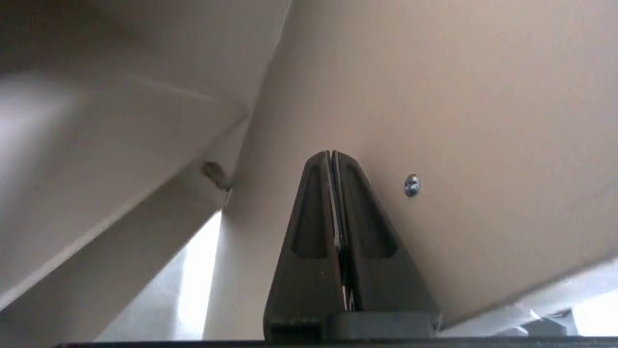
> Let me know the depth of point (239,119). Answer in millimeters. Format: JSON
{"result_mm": 481}
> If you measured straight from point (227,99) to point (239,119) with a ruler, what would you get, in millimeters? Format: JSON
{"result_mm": 40}
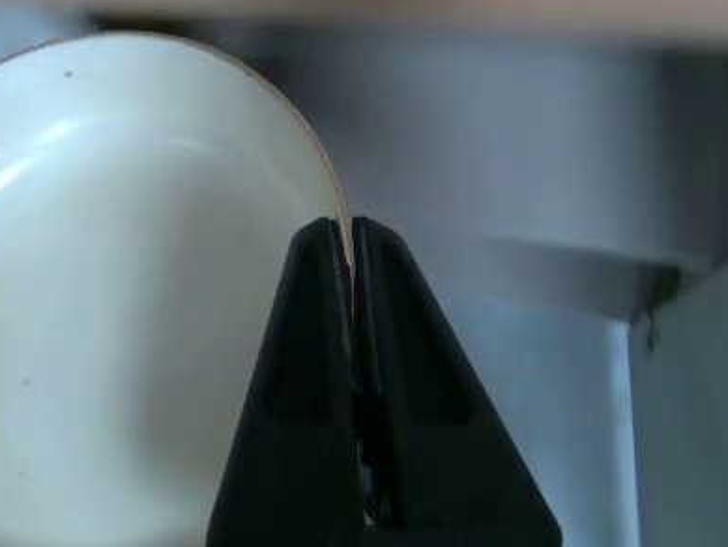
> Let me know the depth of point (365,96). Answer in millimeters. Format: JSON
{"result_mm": 577}
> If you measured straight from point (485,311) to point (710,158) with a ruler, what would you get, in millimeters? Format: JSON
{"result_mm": 443}
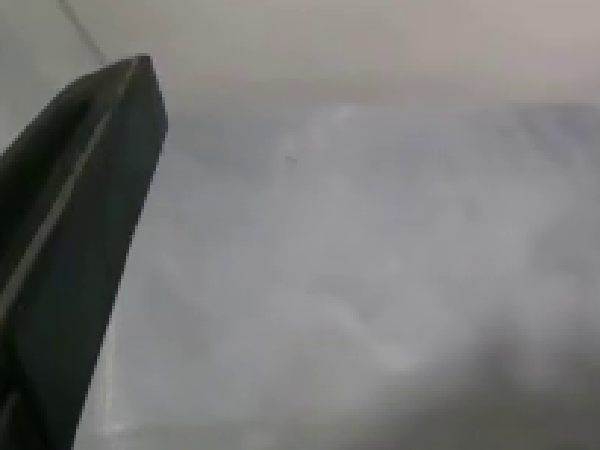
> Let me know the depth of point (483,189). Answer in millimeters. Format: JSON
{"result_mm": 773}
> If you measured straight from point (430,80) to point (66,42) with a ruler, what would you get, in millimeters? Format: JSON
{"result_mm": 229}
